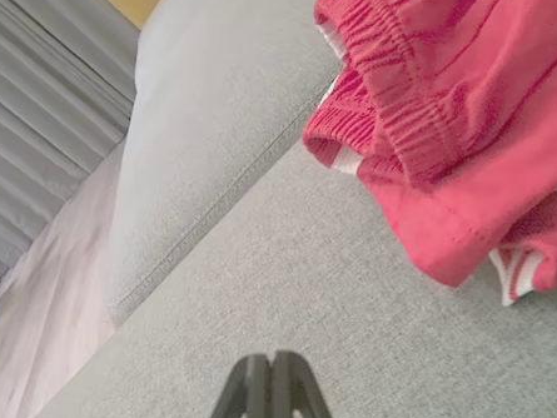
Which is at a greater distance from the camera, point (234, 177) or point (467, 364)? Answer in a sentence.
Between point (467, 364) and point (234, 177), the one that lies farther from the camera is point (234, 177).
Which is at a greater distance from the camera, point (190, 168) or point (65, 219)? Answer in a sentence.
Between point (65, 219) and point (190, 168), the one that lies farther from the camera is point (65, 219).
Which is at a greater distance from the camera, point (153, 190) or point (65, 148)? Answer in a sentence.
Between point (65, 148) and point (153, 190), the one that lies farther from the camera is point (65, 148).
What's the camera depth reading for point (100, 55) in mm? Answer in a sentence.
Relative to the camera, point (100, 55) sits at a depth of 3610 millimeters.
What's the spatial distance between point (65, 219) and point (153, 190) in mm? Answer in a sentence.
The direct distance between point (65, 219) and point (153, 190) works out to 2982 millimeters.
